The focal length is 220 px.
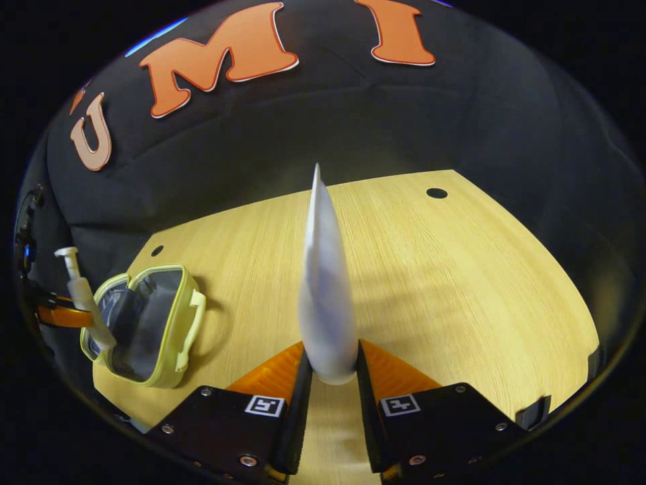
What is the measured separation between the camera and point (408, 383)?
0.08m

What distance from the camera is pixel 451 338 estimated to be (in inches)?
8.71

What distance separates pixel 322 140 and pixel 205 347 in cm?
54.4

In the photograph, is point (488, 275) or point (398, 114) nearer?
point (488, 275)

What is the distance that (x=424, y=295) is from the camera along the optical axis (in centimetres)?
28.4

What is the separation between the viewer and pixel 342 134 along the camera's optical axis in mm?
454

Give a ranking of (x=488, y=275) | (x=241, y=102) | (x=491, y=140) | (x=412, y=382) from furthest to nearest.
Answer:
(x=491, y=140)
(x=241, y=102)
(x=488, y=275)
(x=412, y=382)

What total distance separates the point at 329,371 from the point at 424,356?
7.07 inches

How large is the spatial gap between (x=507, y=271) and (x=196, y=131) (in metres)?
0.73

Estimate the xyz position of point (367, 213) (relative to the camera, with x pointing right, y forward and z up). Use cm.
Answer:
(9.6, 45.9, 7.3)

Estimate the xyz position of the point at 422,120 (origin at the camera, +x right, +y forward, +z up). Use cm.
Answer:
(24.9, 42.0, 35.4)

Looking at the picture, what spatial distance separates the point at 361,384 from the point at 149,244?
82.5cm

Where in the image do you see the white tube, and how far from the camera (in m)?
(324,289), 0.106 m

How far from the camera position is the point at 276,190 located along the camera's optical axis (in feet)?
1.87

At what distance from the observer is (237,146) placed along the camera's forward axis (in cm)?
44.4

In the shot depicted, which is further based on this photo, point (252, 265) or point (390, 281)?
point (252, 265)

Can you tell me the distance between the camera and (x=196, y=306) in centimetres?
30.4

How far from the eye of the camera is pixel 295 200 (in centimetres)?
56.5
